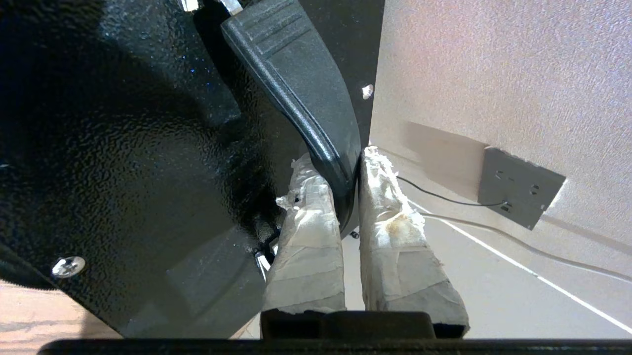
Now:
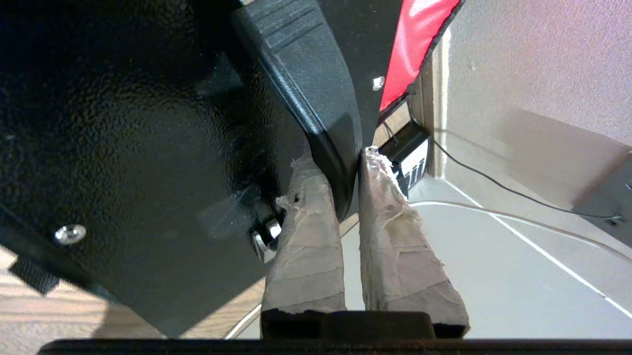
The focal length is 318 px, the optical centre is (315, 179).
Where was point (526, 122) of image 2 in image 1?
[418, 132]
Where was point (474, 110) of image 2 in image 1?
[381, 126]
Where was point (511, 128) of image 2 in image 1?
[411, 138]
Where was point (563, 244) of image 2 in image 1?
[492, 233]
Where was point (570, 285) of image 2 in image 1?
[511, 271]
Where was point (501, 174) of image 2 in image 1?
[423, 177]
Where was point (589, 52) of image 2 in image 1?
[425, 75]
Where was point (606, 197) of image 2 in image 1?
[494, 187]
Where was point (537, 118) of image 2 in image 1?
[422, 128]
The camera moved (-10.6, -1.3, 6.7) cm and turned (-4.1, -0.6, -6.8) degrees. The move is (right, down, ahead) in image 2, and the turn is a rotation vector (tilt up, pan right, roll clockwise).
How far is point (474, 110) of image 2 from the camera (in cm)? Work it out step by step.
Match in image 1: (381, 126)
Lens distortion: small
Corrected for the turn = (381, 126) rotated by (4.1, 0.6, 6.8) degrees = (393, 111)
Shift in x = 393 − 474 = -81 px
Pixels from centre = 393 − 315 = 78 px
Depth = (focal length × move right − pixels from centre × move ahead) / shift = (318 × (-10.6) − 78 × 6.7) / (-81) = (-3370.8 − 522.6) / (-81) = -3893.4 / (-81) = 48.1 cm
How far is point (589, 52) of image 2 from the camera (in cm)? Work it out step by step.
Match in image 1: (425, 75)
Lens distortion: too large to triangulate
Estimated depth ≈ 28.7 cm
